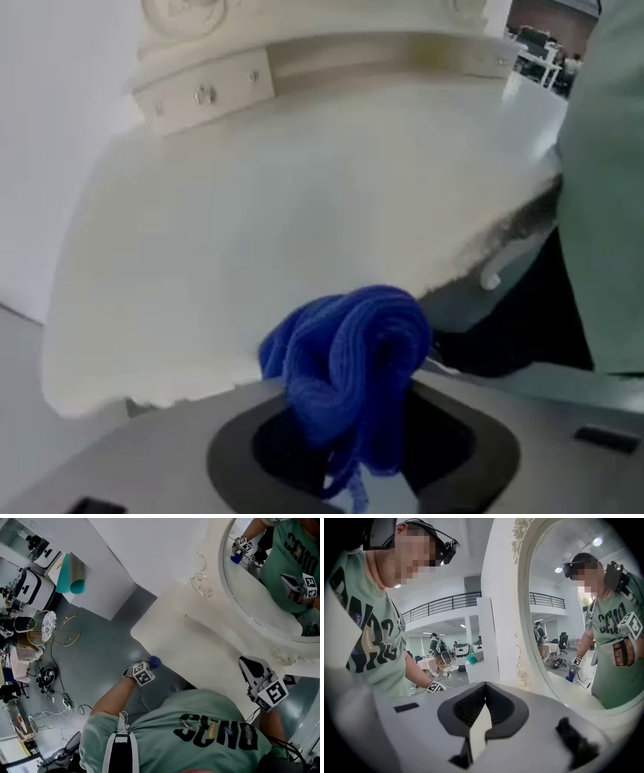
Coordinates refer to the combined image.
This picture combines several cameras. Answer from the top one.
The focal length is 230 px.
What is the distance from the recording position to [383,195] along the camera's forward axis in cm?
18.0

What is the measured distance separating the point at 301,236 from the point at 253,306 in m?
0.061

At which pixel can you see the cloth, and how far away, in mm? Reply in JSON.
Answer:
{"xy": [346, 363], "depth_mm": 76}

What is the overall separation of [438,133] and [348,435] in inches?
11.01

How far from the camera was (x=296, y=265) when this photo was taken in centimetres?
16.3

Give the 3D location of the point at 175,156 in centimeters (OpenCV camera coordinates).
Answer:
(-18.3, -12.2, 25.1)

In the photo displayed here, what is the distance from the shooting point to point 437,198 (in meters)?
0.172

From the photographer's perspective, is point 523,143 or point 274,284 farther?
point 523,143

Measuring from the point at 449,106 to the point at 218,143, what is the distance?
0.303 meters

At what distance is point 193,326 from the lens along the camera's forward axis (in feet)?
0.504

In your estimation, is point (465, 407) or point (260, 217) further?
point (260, 217)

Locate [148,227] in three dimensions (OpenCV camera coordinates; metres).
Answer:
(-0.171, -0.029, 0.203)

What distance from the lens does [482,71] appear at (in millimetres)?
317

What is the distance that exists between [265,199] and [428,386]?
18.0cm

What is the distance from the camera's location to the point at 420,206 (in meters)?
0.171

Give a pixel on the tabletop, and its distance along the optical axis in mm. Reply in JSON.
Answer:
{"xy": [296, 212], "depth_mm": 185}

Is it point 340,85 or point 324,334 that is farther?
point 340,85

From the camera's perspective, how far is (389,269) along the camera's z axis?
151 millimetres

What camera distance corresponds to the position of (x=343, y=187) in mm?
190
